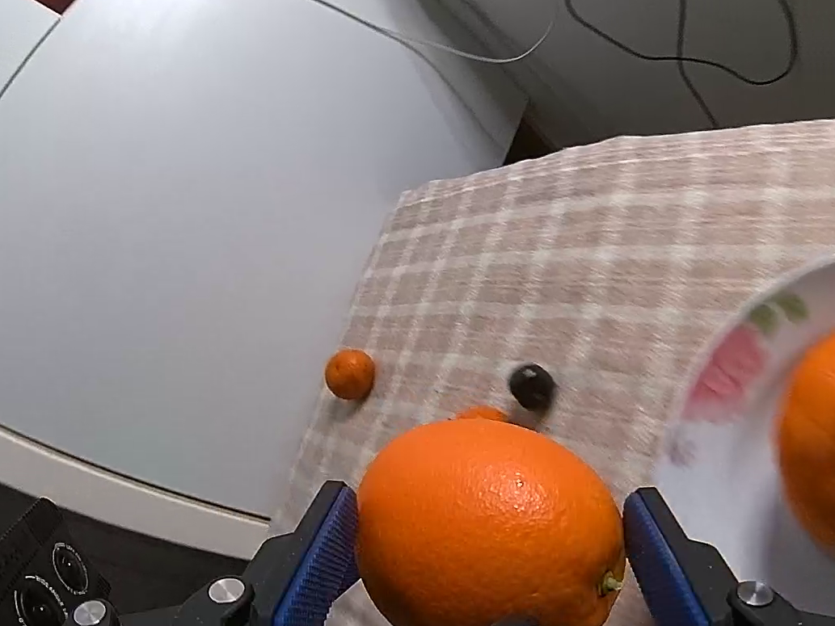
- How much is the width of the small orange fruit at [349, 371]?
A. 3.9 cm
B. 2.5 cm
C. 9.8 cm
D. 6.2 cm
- A. 3.9 cm
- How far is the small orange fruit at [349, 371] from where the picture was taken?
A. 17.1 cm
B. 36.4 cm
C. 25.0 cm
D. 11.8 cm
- B. 36.4 cm
